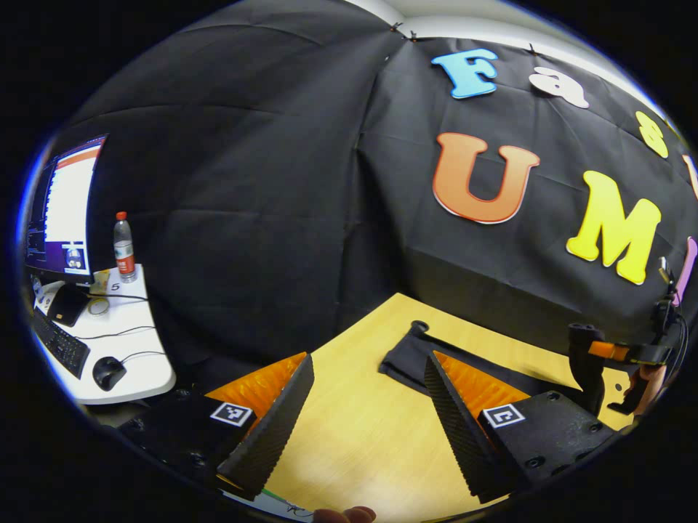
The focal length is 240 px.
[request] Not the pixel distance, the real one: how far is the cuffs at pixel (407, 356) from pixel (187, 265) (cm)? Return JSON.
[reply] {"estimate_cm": 65.1}
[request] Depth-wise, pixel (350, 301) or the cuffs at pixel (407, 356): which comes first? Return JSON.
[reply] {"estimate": "cuffs at pixel (407, 356)"}
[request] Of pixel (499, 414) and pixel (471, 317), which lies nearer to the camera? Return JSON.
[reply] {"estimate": "pixel (499, 414)"}
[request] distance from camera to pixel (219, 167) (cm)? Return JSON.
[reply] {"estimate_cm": 51.9}
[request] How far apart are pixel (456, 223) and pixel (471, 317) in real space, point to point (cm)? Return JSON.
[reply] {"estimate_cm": 33.7}
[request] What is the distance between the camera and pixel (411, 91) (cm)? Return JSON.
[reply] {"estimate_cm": 58.8}
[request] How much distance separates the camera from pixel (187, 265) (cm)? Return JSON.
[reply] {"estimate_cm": 56.5}
